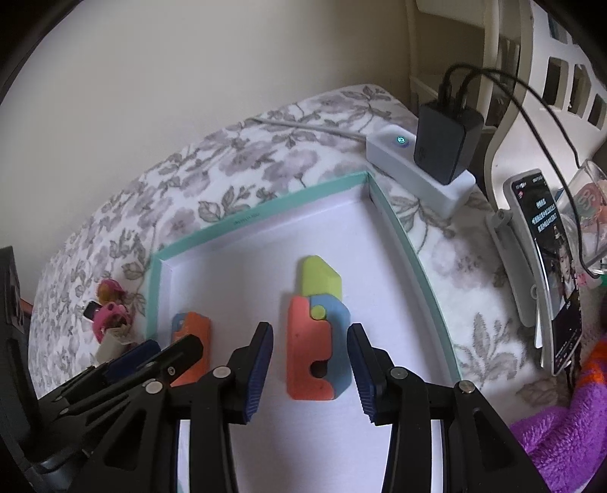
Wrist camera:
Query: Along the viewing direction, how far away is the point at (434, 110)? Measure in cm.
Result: 11.7 centimeters
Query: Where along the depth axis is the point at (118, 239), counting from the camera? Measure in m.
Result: 0.290 meters
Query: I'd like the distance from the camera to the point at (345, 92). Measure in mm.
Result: 310 millimeters
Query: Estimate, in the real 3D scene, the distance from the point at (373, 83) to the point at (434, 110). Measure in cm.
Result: 32.3 centimeters
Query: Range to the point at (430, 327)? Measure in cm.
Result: 13.6 centimeters
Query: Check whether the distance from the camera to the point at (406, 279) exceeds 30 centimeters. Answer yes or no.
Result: no
